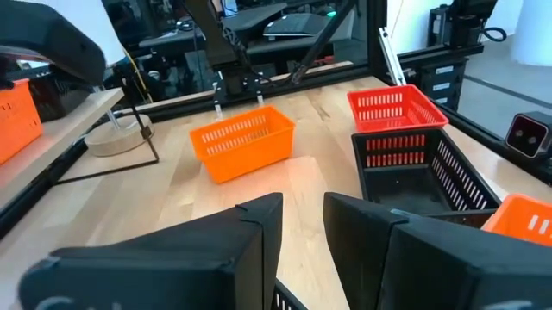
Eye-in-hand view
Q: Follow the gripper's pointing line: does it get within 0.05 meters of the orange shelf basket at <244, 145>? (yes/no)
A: no
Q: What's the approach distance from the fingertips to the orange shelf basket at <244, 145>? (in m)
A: 0.298 meters
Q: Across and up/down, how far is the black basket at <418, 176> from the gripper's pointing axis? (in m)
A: 0.172 meters to the right and 0.091 meters down
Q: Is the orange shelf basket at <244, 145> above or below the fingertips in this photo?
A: above
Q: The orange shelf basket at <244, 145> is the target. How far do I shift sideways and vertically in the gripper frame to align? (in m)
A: 0.061 meters to the left and 0.068 meters down
